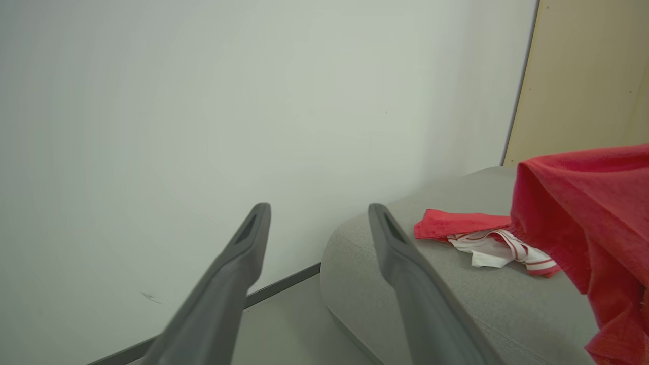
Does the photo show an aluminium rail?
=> No.
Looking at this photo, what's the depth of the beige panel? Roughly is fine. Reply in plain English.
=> Looks like 113 centimetres.
